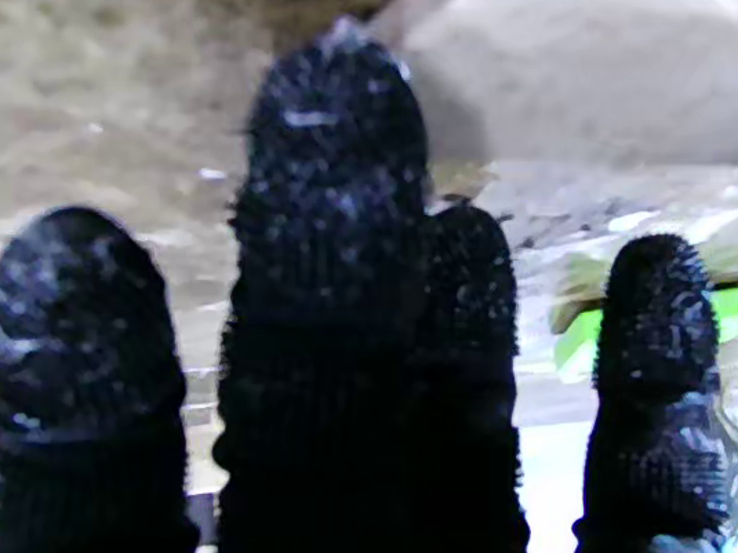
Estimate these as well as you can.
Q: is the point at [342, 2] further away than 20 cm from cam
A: No
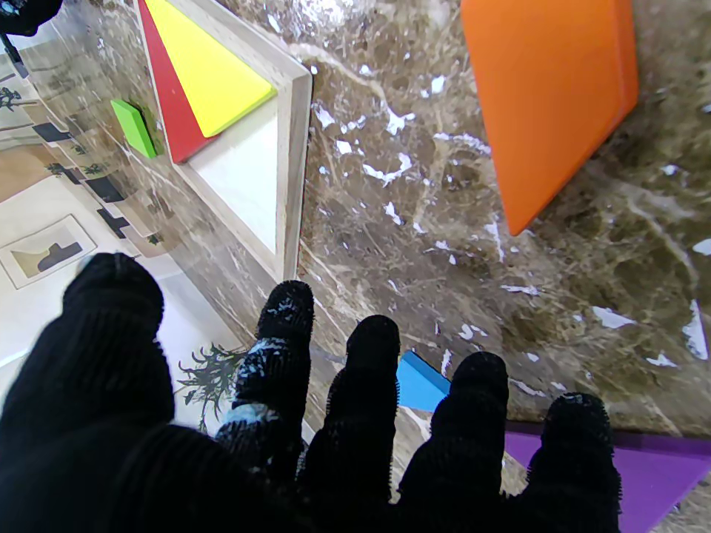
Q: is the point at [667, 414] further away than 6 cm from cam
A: Yes
